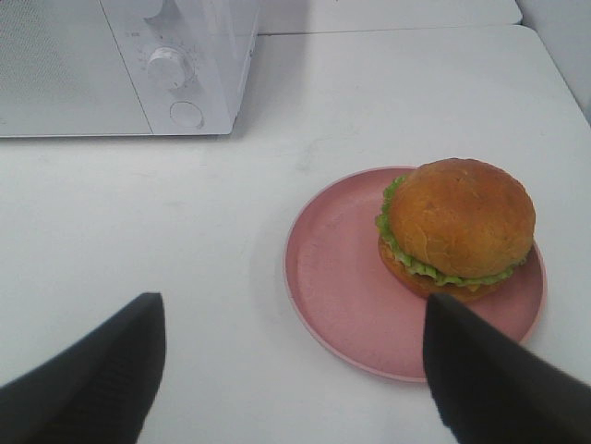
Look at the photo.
Of the pink plate at 338,277 and point 259,140, the lower depth value goes to the pink plate at 338,277.
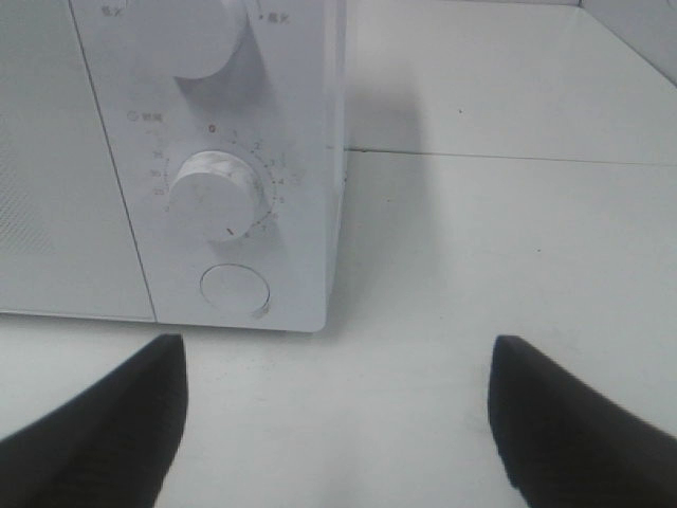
Of point 116,416 and the timer knob at 214,193, the lower depth value goes to point 116,416.
